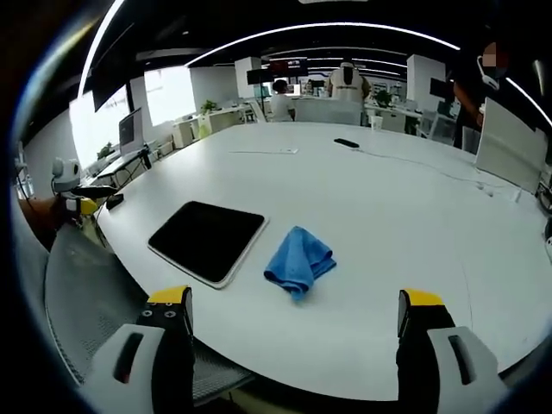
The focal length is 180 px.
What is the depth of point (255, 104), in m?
2.145
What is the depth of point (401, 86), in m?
3.485
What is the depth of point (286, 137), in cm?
81.5
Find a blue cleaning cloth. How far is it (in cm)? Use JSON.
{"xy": [302, 259], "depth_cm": 23.3}
